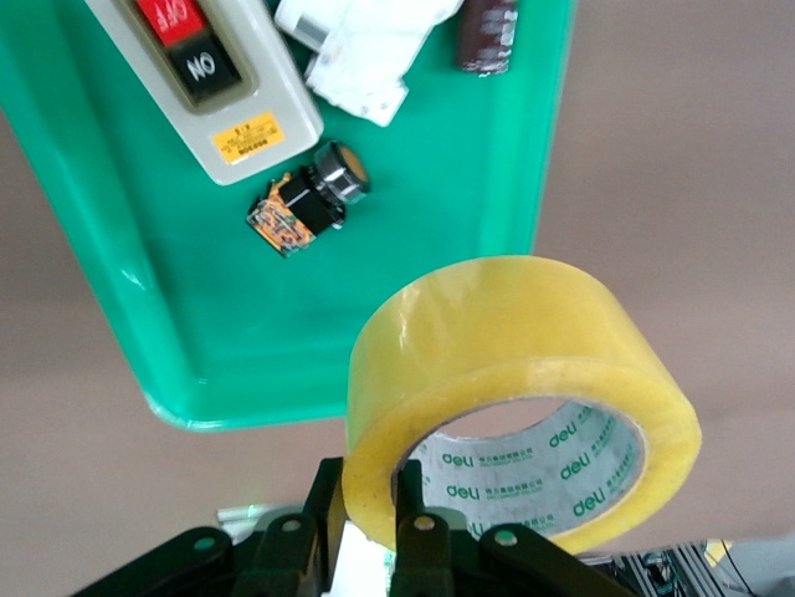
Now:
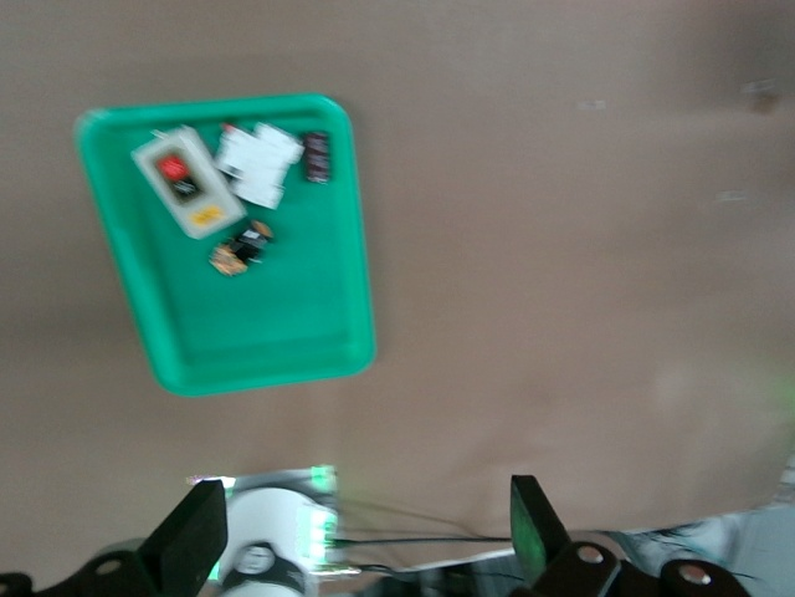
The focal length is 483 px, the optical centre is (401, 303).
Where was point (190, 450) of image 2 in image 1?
[206, 483]
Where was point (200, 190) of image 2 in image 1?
[237, 75]
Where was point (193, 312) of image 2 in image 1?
[211, 303]
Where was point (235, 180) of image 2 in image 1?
[312, 56]
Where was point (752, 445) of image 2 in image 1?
out of view
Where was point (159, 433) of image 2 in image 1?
[159, 464]
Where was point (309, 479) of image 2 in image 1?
hidden
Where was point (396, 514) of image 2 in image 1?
hidden
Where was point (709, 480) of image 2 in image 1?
out of view
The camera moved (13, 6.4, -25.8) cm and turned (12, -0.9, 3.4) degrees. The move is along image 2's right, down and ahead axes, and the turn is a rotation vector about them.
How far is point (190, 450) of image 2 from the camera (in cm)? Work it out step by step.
Match in image 1: (206, 483)
Lens distortion: small
With the camera's turn undone = (206, 483) rotated by (-12, 0.9, -3.4) degrees = (209, 621)
Parallax in y = 621 - 450 = 171 px
Pixels from centre = 621 - 303 = 318 px
Depth = (focal length × move down - pixels from centre × move ahead) / parallax = (483 × 6.4 - 318 × (-25.8)) / 171 = (3091.2 - (-8204.4)) / 171 = 11295.6 / 171 = 66.1 cm
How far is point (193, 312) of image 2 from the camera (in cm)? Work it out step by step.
Match in image 1: (211, 303)
Lens distortion: small
With the camera's turn undone = (211, 303) rotated by (-12, 0.9, -3.4) degrees = (219, 417)
Parallax in y = 417 - 312 = 105 px
Pixels from centre = 417 - 303 = 114 px
Depth = (focal length × move down - pixels from centre × move ahead) / parallax = (483 × 6.4 - 114 × (-25.8)) / 105 = (3091.2 - (-2941.2)) / 105 = 6032.4 / 105 = 57.5 cm
